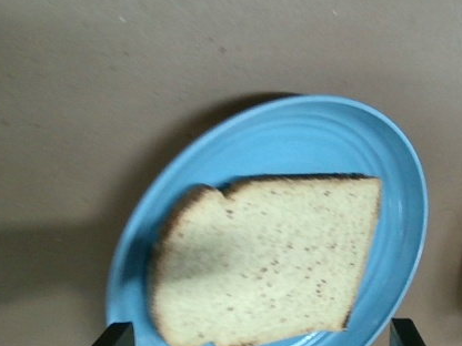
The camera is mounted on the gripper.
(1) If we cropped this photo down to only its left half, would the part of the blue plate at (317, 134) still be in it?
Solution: no
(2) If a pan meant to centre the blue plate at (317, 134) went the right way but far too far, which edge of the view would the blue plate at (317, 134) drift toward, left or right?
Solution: left
